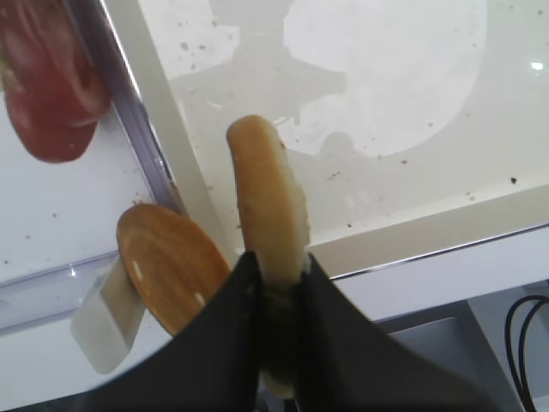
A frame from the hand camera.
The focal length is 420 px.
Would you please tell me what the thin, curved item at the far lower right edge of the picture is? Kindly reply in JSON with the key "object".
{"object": "cable"}
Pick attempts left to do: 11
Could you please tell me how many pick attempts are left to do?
11 pick attempts
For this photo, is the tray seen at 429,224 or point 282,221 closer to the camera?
Point 282,221, it seems.
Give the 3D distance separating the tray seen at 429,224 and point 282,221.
~0.169 metres
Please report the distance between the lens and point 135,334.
It's 0.232 metres away.
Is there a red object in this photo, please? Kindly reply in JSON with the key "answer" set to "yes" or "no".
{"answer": "yes"}
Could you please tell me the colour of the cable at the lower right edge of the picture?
Black
